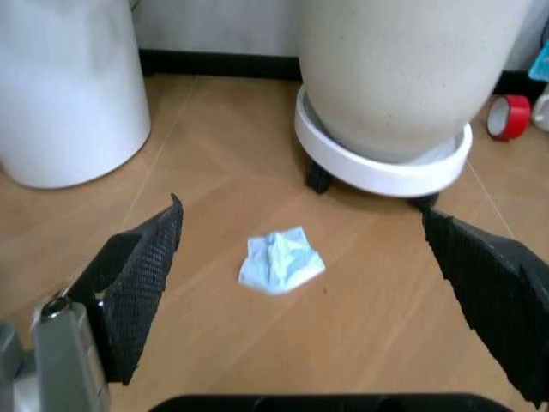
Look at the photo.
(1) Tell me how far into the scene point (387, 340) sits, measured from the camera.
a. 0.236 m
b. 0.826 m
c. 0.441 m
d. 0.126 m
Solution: c.
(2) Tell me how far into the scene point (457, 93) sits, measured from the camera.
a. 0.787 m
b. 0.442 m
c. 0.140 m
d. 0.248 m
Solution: b.
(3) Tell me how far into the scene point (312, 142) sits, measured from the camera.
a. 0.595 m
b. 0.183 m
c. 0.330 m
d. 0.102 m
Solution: a.
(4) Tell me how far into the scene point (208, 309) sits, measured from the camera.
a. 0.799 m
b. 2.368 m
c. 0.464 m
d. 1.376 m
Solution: c.
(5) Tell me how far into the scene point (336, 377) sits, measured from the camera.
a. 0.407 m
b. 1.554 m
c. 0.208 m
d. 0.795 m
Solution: a.
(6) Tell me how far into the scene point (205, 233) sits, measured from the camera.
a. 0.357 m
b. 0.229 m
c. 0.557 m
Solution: c.
